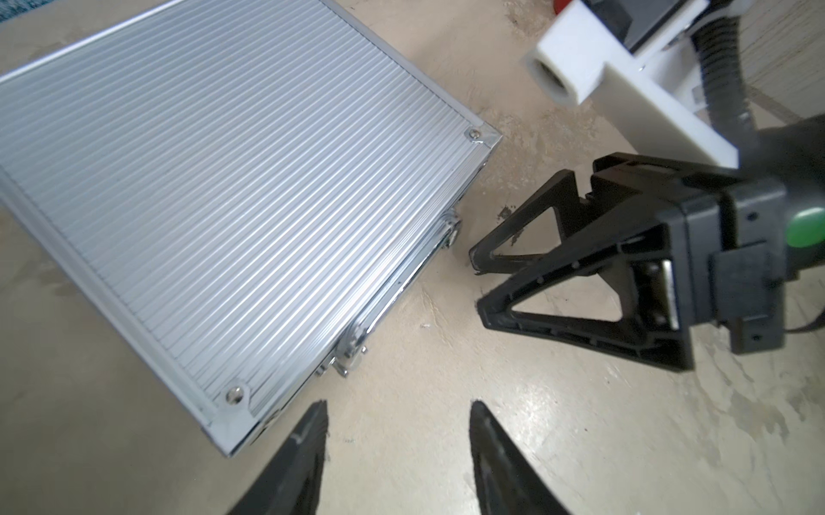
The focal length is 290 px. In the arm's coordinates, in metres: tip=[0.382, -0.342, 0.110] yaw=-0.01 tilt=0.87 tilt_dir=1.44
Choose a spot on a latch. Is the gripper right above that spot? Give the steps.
Latch: at (352, 352)
Going straight down, the gripper lands at: (382, 398)
Gap right in the picture ~ -0.018 m
Gap up in the picture ~ 0.022 m
Picture right, in the arm's axes = (cos(yaw), sin(yaw)) = (cos(-0.01), sin(-0.01)) = (1.000, -0.010)
Picture up, in the arm's axes = (-sin(yaw), cos(yaw)) = (0.010, 1.000)
Move = gap right * picture right + gap up * picture up = -0.018 * (1.000, -0.010) + 0.022 * (0.010, 1.000) = (-0.018, 0.022) m
Goal = tip + move = (0.382, -0.342) + (-0.018, 0.022) = (0.364, -0.320) m
Length of the move = sqrt((-0.018)**2 + 0.022**2) = 0.028 m
Lined up (within 0.02 m)? 0.028 >= 0.02, so no
